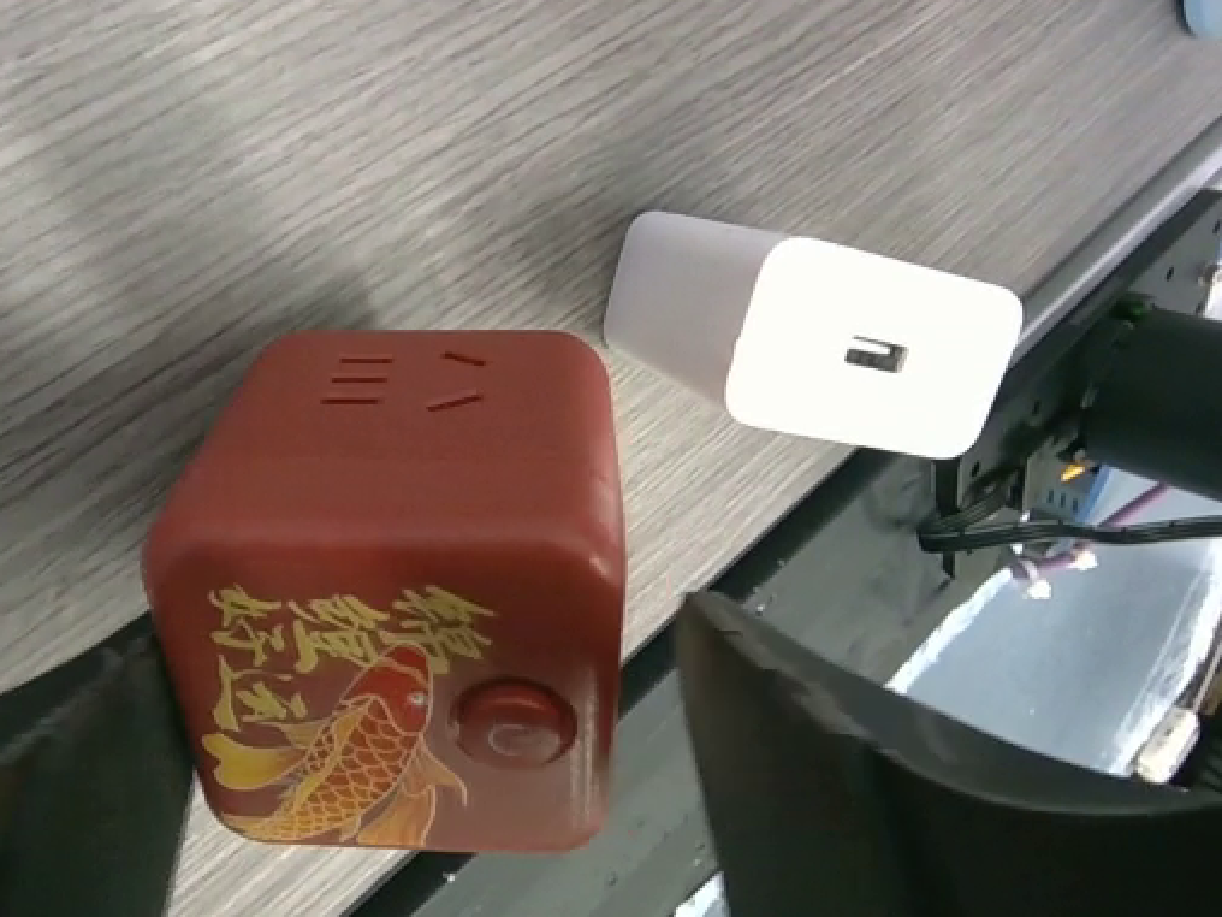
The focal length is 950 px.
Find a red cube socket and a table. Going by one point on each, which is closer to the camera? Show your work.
Red cube socket: at (402, 581), depth: about 10.3 cm
Table: at (66, 196), depth: about 13.0 cm
Depths: 10.3 < 13.0
Answer: red cube socket
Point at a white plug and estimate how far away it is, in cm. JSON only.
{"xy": [823, 340], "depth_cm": 15.6}
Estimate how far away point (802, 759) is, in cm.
9.8
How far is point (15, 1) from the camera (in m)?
0.118
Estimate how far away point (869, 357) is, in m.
0.162
